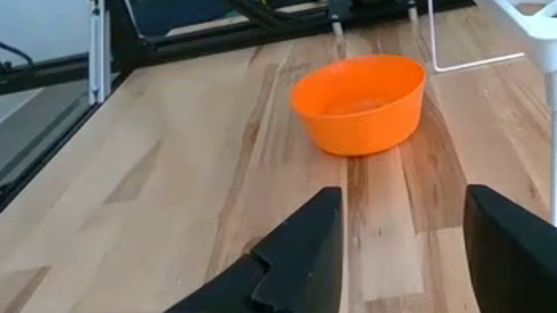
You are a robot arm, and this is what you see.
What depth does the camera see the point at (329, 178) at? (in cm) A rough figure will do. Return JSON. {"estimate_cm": 41}
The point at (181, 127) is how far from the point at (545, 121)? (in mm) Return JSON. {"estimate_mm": 368}
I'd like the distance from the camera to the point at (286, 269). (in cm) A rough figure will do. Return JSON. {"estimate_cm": 7}
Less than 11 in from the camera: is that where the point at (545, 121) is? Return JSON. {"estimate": false}
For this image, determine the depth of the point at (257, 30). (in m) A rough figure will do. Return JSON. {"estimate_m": 0.77}
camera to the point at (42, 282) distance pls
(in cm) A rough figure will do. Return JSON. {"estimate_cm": 40}
